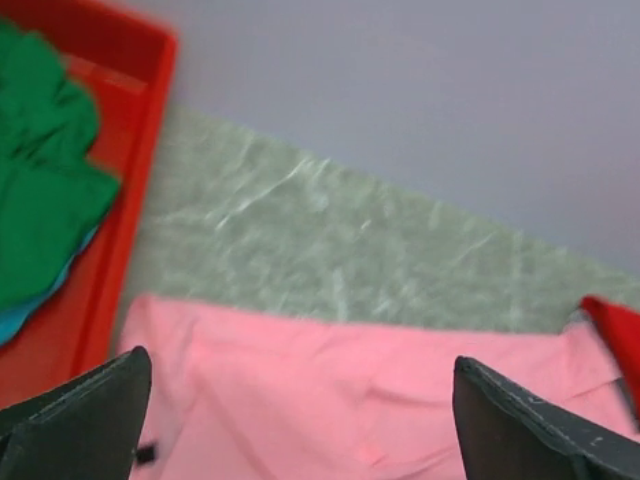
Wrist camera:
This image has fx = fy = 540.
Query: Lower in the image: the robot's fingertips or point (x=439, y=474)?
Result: point (x=439, y=474)
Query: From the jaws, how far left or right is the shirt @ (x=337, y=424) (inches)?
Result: 0.8 in to the right
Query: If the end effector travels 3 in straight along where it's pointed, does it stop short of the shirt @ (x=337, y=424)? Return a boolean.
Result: true
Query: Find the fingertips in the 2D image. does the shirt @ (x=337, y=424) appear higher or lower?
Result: lower
